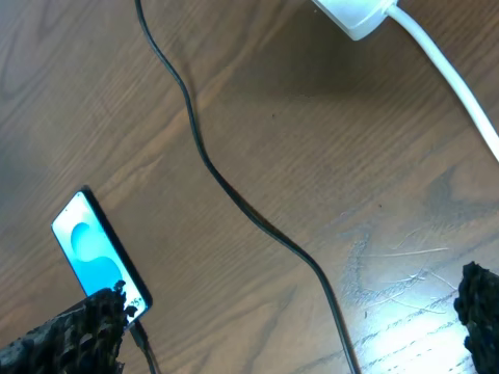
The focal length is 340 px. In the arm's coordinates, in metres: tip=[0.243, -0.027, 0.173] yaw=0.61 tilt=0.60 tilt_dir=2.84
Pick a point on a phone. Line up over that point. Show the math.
Phone: at (94, 249)
Going straight down, the gripper lands at: (369, 238)
Offset right in the picture ≈ -0.294 m
Offset up in the picture ≈ -0.028 m
Picture right, in the arm's axes = (cos(yaw), sin(yaw)) = (cos(0.61), sin(0.61)) = (0.820, 0.573)
Picture up, in the arm's axes = (-sin(yaw), cos(yaw)) = (-0.573, 0.820)
Move = offset right × picture right + offset up × picture up = -0.294 × (0.820, 0.573) + (-0.028) × (-0.573, 0.820) = (-0.225, -0.191) m
Goal = tip + move = (0.243, -0.027) + (-0.225, -0.191) = (0.018, -0.218) m
Distance to move = √((-0.225)² + (-0.191)²) = 0.295 m
Lined up before moving (within 0.02 m)? 0.295 ≥ 0.02, so no
